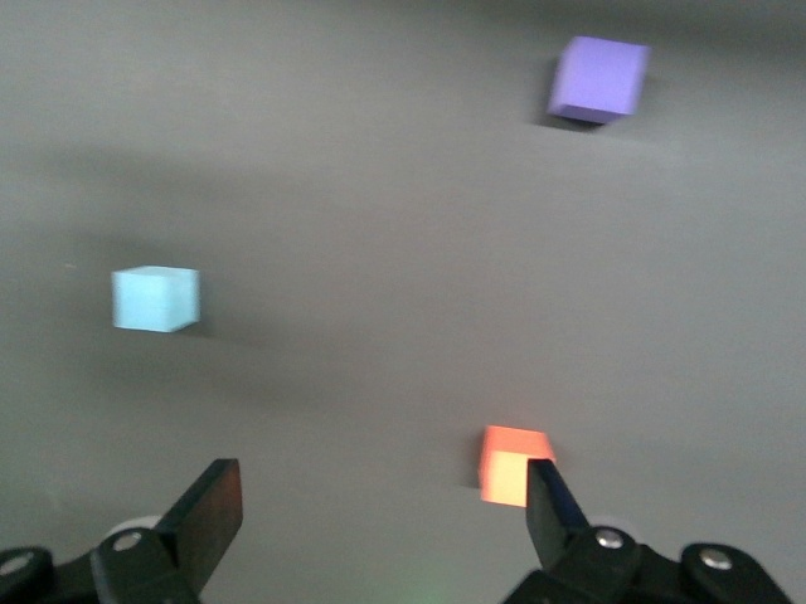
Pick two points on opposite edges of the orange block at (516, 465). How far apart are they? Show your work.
Real size ≈ 8.5 cm
Edge pixels: (511, 505), (522, 429)
Size in pixels = √((522 − 511)² + (505 − 429)²) = 77 px
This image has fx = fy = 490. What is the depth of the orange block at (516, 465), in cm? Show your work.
Depth = focal length × real size ÷ size in pixels = 490 × 8.5 ÷ 77 = 54.1 cm
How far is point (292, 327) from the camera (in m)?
0.58
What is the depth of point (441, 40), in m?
0.50
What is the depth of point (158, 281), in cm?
52.1
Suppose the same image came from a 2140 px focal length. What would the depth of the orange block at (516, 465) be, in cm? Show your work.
Depth = focal length × real size ÷ size in pixels = 2140 × 8.5 ÷ 77 = 236.2 cm
